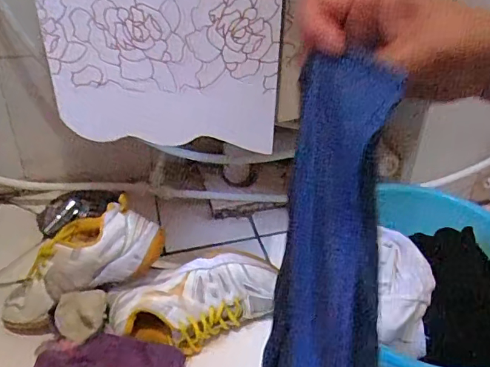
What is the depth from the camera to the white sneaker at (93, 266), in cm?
68.9
